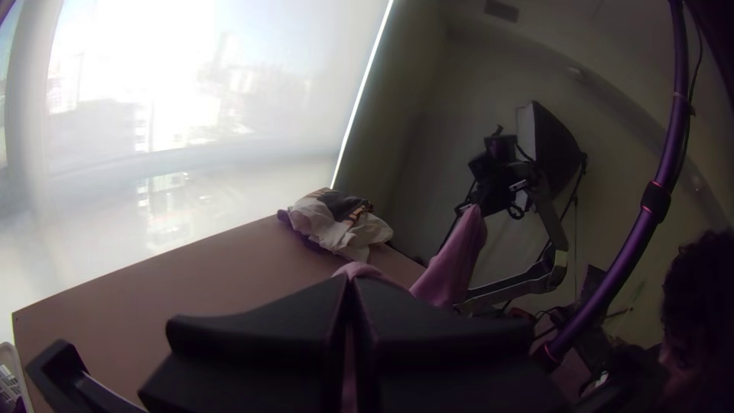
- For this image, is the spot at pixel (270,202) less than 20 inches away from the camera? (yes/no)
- No
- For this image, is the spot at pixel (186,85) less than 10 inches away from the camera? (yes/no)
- No
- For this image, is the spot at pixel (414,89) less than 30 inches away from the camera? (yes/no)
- No
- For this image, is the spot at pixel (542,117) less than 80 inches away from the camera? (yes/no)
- Yes
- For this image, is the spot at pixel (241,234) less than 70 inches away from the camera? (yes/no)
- Yes
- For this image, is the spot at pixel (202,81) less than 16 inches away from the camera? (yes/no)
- No
